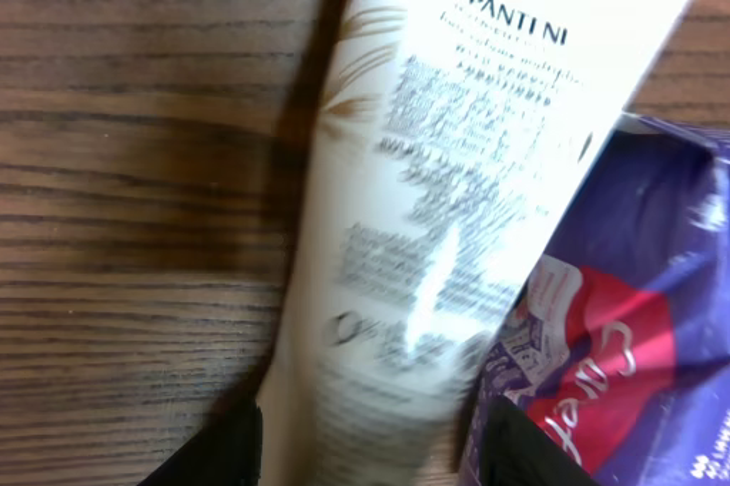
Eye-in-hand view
To center on the purple pack, the arm must translate right.
Lining my fingers up with the tube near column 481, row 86 takes a sideways move of 0.021 m to the right.
Projected onto the approach axis, the distance from the fingertips to the tube comes to 0.016 m.
For pointing at the purple pack, the required shift in the wrist image is up.
